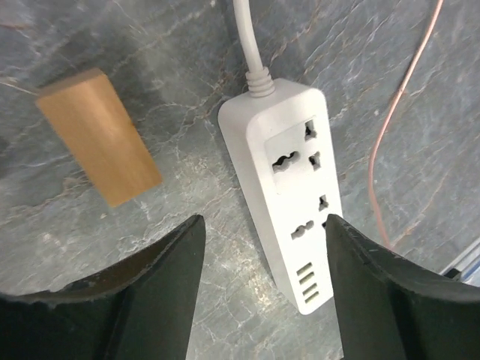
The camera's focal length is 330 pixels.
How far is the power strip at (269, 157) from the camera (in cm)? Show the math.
Real size ≈ 5.6 cm
Edge pixels: (235, 169), (330, 136)
Size in pixels = √((330 - 235)² + (169 - 136)²) = 101 px
Distance = focal length · real size / size in pixels = 330 · 5.6 / 101 = 18.3 cm
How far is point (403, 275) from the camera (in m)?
0.08
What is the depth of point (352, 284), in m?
0.10
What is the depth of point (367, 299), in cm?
8.6
